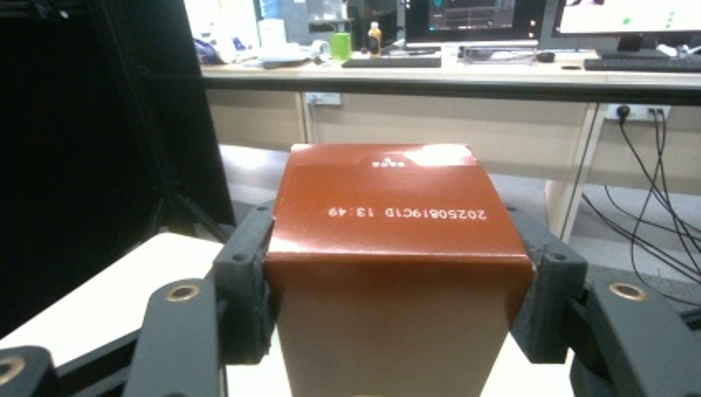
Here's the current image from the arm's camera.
(1) Give me the range from the camera to the surface at <37, 330>.
Solution: 48.8 cm.
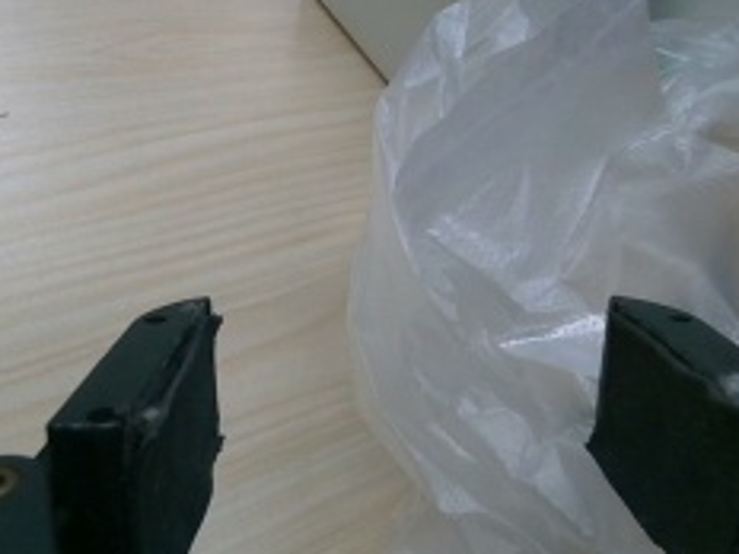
(2) Give me the range from the camera to the surface at <320, 402>.
Solution: 22.4 cm.
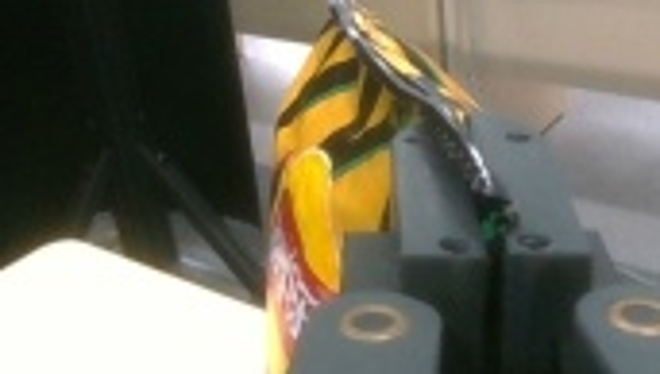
(3) Give me the range from the camera to the surface at <476, 302>.
Solution: 8.2 cm.
